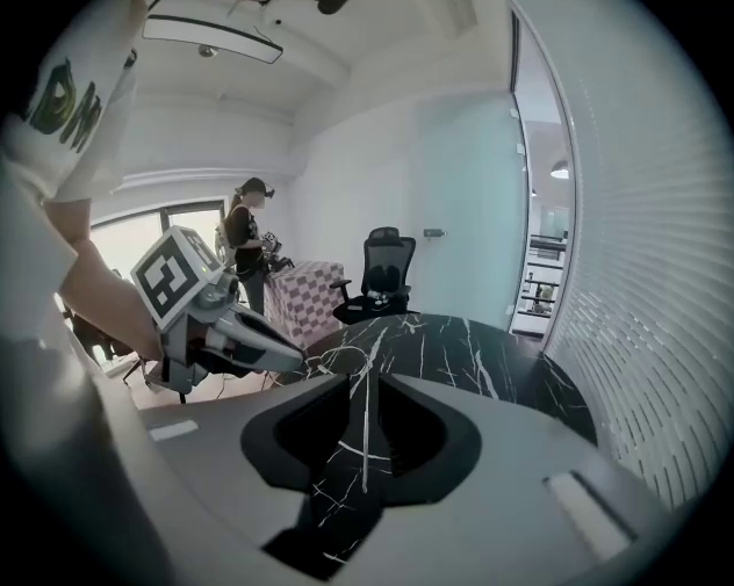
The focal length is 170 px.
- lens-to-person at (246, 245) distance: 1.26 metres
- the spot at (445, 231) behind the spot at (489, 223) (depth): 0.24 metres
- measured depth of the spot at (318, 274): 1.51 metres
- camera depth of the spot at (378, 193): 1.76 metres
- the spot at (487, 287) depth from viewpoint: 1.46 metres
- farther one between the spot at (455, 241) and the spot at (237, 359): the spot at (455, 241)
